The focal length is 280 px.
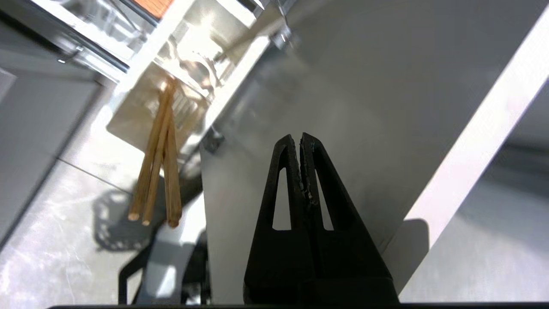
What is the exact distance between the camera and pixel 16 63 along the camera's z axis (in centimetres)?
33.9

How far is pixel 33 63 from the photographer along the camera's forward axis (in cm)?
37.9
